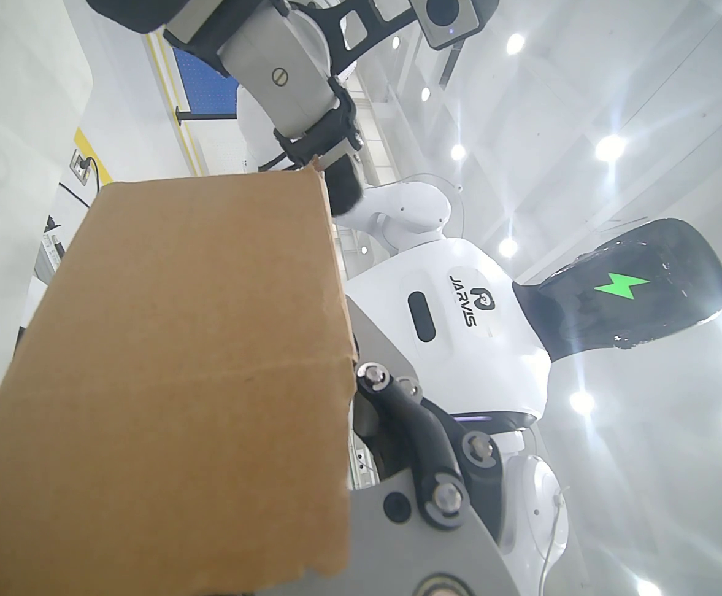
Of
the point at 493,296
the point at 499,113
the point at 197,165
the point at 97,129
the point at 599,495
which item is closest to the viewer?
the point at 493,296

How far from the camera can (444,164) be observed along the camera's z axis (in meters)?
5.379

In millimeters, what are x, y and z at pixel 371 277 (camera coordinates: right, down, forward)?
(15, -31, 450)

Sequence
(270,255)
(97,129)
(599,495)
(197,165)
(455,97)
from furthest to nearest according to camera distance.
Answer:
(455,97)
(599,495)
(197,165)
(97,129)
(270,255)

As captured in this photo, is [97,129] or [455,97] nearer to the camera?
[97,129]

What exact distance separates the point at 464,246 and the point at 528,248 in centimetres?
461.0

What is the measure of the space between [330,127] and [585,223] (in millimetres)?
4738

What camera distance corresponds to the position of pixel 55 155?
0.324 m

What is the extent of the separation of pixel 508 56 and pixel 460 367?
5.509 meters

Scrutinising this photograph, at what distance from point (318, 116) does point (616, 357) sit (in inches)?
179.93

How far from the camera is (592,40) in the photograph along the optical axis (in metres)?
3.284

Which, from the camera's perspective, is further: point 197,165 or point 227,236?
point 197,165

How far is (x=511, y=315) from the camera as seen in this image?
1.293 feet

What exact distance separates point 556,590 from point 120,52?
7228 mm

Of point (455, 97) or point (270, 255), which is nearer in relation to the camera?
point (270, 255)

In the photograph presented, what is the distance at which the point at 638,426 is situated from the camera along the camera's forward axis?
335.0cm

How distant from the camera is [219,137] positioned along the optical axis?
10.238 feet

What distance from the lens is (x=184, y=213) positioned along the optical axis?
0.080 metres

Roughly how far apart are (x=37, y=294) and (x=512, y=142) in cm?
529.8

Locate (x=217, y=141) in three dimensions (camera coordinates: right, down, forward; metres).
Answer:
(-1.624, -1.780, 3.160)

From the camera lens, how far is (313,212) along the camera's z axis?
8.6cm

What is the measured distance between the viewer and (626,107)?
3.276 m

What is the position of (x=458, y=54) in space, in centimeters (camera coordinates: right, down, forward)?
(160.5, -397.1, 473.3)
